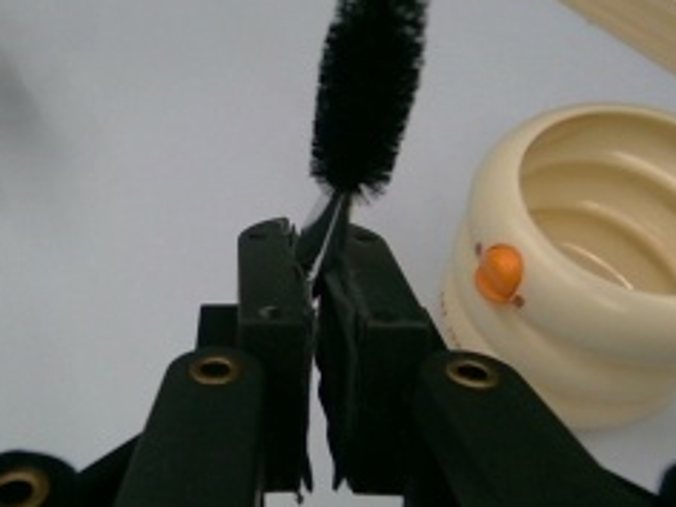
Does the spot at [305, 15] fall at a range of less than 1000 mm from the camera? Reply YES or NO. YES
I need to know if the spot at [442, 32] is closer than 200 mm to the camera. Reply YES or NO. NO
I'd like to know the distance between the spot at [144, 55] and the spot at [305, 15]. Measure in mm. 114
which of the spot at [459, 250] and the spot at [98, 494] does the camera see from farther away spot at [459, 250]
